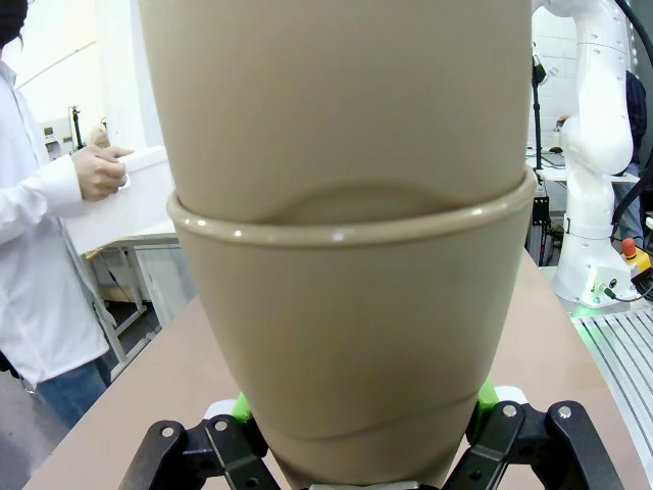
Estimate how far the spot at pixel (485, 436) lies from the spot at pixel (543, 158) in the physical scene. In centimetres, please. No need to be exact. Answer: 234 cm.
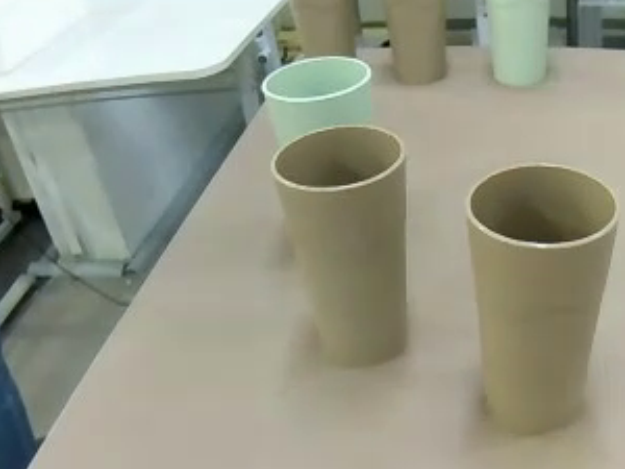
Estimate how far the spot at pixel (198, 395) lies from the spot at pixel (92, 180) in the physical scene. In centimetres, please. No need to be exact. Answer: 181 cm.
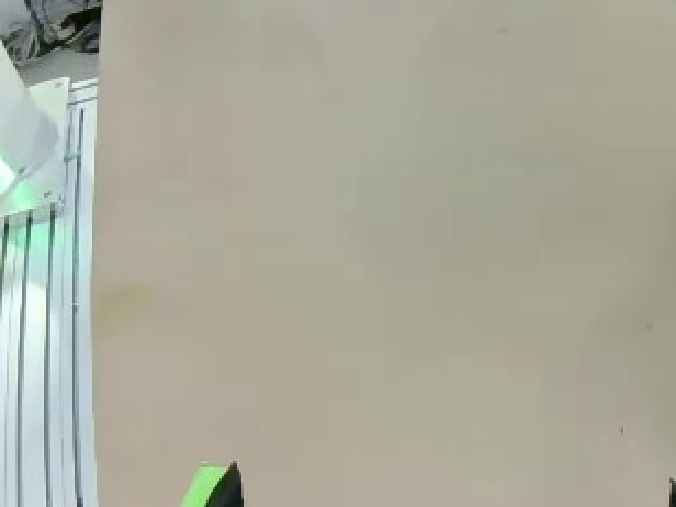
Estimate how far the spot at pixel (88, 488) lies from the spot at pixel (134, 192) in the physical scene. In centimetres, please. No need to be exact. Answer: 27 cm.
